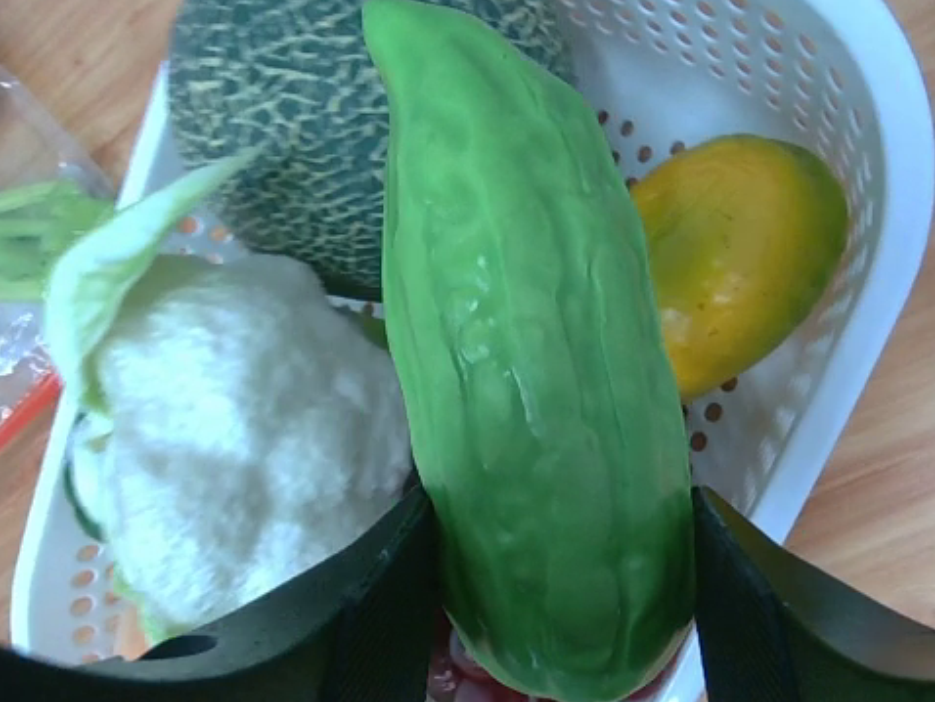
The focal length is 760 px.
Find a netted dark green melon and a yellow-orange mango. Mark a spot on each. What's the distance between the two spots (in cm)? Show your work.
Netted dark green melon: pixel (280, 34), depth ≈ 17.9 cm
Yellow-orange mango: pixel (740, 259), depth ≈ 19.7 cm
Gap in the image plane ≈ 12.4 cm
Depth gap = 19.7 - 17.9 = 1.8 cm
Straight-line distance = √(gap in the image plane² + depth gap²) = √(12.4² + 1.8²) = 12.5 cm
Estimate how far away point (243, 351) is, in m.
0.163
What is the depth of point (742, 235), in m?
0.196
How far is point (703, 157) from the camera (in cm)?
20.6
